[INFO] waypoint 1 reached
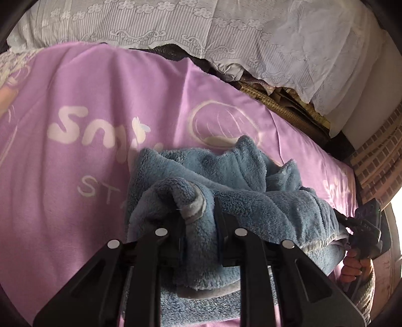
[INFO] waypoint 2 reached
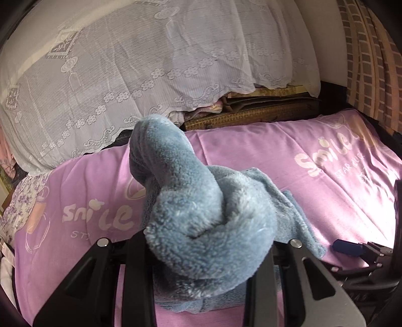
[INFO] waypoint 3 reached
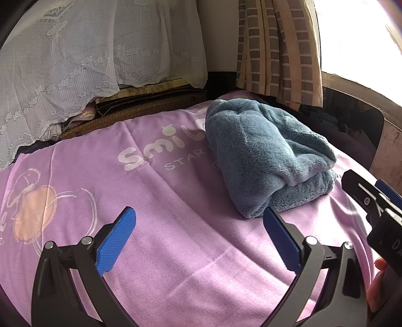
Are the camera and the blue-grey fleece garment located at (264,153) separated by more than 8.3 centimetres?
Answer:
Yes.
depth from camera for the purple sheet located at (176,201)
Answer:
About 20.1 centimetres.
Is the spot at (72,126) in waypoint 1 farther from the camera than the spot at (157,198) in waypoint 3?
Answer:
No.
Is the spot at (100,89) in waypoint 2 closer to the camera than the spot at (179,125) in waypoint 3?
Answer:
No.
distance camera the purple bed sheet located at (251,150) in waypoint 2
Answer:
About 35.4 centimetres.
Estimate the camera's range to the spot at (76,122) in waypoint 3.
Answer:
About 46.7 centimetres.
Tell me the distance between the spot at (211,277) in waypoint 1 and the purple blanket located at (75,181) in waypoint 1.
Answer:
About 13.3 centimetres.
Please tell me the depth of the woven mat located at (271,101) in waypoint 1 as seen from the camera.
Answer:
About 52.2 centimetres.
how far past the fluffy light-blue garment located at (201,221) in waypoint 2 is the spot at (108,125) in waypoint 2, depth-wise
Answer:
About 48.7 centimetres.
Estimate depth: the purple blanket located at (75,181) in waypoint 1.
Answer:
About 10.6 centimetres.
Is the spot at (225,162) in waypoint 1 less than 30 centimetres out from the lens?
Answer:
Yes.
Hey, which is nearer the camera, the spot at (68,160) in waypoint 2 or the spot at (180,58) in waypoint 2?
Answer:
The spot at (180,58) in waypoint 2.
